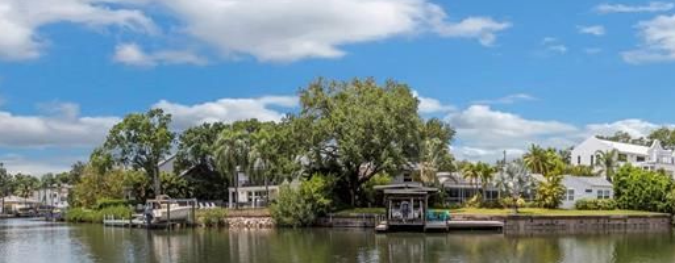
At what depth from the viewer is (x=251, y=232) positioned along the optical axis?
5423cm

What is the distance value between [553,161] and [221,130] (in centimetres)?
3581

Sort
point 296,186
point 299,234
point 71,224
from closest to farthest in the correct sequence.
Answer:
point 299,234, point 296,186, point 71,224

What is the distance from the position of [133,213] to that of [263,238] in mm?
29383

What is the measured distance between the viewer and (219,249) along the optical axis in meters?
38.8

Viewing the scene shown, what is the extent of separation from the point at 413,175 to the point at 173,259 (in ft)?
108

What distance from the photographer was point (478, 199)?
2524 inches

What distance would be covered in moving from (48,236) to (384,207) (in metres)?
25.9

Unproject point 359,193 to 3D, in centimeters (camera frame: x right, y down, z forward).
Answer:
(201, 549, 6272)

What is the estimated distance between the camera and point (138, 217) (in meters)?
65.3

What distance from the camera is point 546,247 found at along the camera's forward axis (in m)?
37.0

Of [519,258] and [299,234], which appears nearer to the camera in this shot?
[519,258]

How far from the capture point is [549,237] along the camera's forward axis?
4497cm

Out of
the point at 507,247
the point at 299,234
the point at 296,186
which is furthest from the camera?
the point at 296,186

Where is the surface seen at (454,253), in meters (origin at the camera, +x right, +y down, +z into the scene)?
(5.77, 5.98, 34.77)

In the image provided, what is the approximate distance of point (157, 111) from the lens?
260ft

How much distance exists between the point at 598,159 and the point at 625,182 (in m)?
21.5

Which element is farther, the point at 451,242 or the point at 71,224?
the point at 71,224

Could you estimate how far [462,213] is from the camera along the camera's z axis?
53.2 m

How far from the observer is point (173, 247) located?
40579mm

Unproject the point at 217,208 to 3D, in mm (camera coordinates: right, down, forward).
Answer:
(-10470, 6859, 64486)

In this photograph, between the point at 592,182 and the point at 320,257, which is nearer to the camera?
the point at 320,257

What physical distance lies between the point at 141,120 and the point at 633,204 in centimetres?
4981
